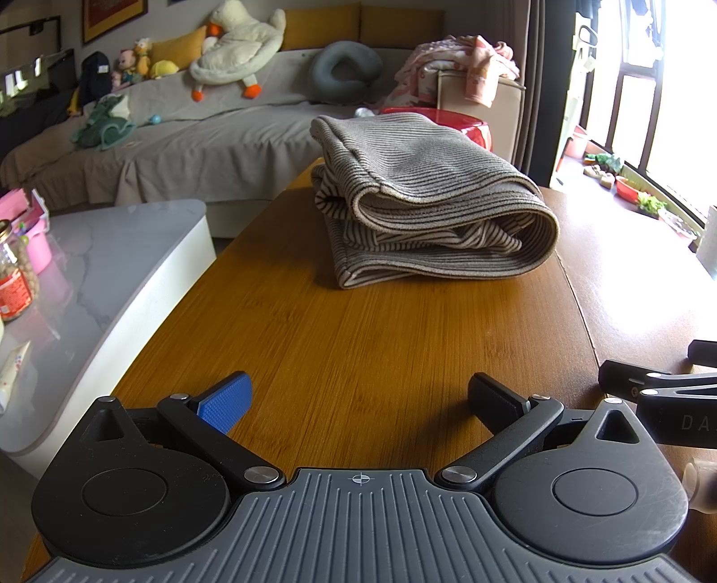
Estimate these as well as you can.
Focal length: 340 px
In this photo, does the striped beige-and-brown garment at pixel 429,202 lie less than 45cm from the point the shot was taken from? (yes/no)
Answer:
yes
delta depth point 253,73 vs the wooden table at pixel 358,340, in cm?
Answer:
104.2
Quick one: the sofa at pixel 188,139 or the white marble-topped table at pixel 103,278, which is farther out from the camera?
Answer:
sofa
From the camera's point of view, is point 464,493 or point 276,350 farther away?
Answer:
point 276,350
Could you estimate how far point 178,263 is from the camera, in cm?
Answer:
48.9
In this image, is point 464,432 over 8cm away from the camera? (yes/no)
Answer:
yes
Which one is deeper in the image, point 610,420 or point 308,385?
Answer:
point 308,385
